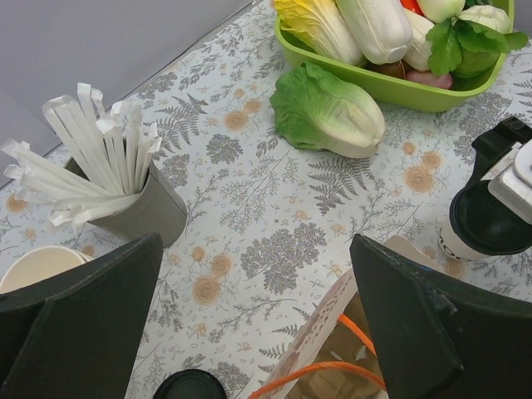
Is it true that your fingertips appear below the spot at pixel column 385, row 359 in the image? No
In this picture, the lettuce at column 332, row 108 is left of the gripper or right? Right
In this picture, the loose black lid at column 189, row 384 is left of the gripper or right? Left
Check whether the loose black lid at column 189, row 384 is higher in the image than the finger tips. No
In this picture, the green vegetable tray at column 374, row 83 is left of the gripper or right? Right
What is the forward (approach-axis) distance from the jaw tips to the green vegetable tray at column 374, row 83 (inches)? 15.0 in
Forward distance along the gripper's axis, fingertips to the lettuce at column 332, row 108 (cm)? 31.8 cm
